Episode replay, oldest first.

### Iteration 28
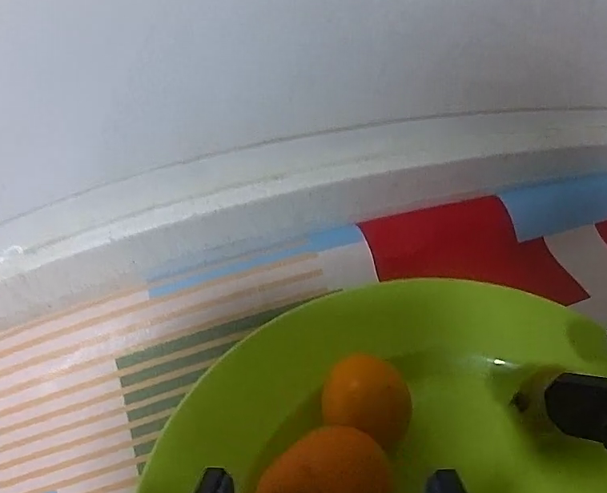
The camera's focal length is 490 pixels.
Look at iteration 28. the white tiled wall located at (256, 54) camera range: 20 cm.

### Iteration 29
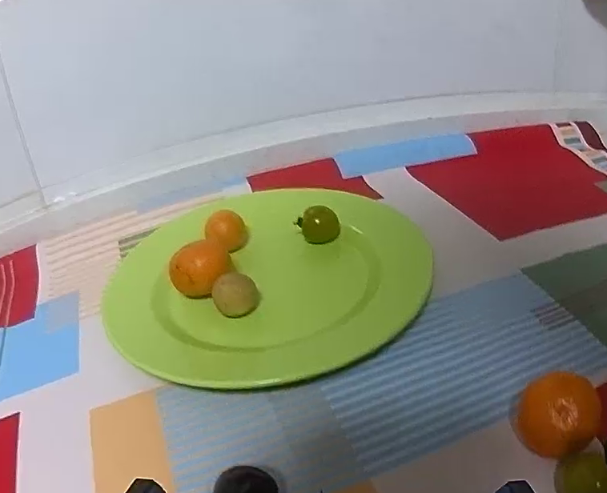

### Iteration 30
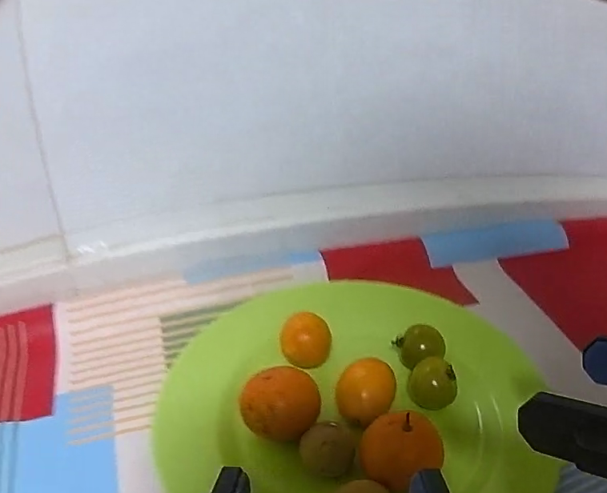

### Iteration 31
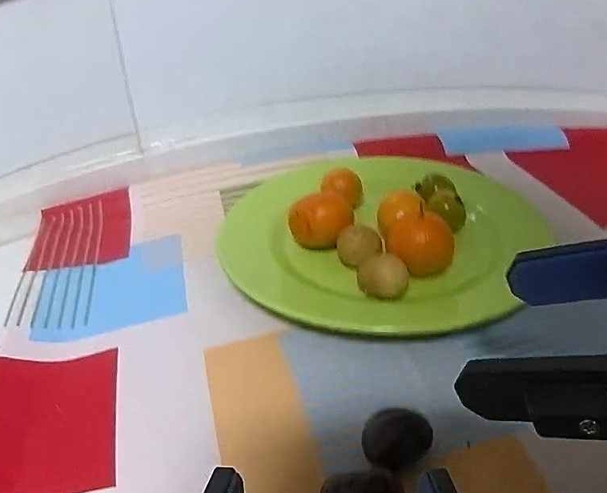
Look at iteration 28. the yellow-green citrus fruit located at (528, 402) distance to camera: 15 cm.

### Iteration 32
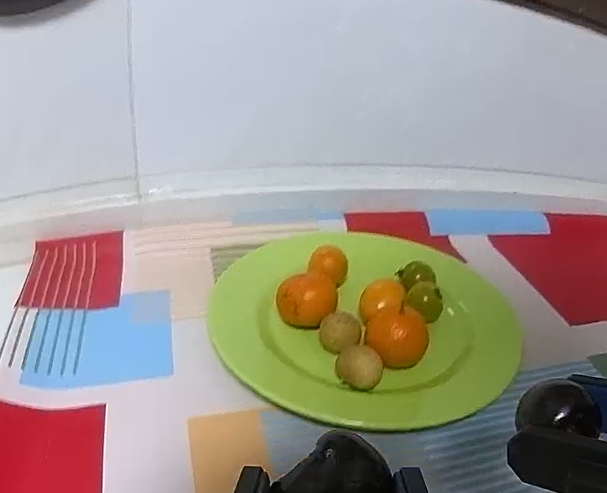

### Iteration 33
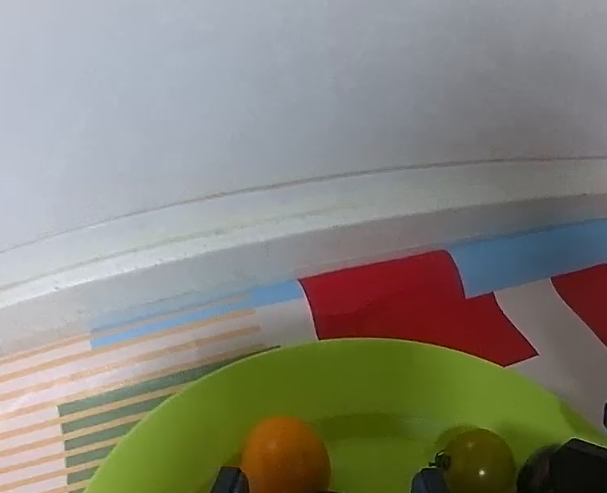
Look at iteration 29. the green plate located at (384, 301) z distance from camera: 29 cm.
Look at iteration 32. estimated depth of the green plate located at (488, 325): 33 cm.
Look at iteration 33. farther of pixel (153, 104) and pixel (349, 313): Pixel (349, 313).
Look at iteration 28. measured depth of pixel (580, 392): 11 cm.
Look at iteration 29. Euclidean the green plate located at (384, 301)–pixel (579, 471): 15 cm.
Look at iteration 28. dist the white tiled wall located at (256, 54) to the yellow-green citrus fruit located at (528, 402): 17 cm.
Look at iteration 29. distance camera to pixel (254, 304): 30 cm.
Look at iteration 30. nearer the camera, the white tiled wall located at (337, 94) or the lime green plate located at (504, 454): The lime green plate.
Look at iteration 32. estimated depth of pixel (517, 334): 32 cm.
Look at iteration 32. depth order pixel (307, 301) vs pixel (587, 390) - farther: Pixel (307, 301).
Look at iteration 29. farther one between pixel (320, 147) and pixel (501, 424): Pixel (320, 147).
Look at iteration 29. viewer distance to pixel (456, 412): 23 cm.
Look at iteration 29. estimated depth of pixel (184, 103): 43 cm.
